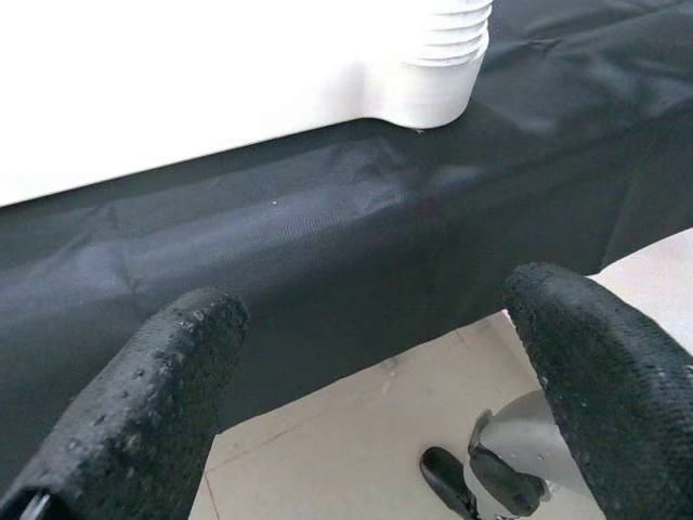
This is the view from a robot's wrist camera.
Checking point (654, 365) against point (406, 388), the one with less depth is point (654, 365).
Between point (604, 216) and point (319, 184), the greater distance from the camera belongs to point (604, 216).
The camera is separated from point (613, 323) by 7.1 centimeters.
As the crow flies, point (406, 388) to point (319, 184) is 66.5 centimeters.
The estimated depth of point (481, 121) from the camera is 26.7 centimeters.
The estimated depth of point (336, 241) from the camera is 23.3 centimeters.
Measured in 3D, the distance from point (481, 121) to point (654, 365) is 22.9 centimeters.
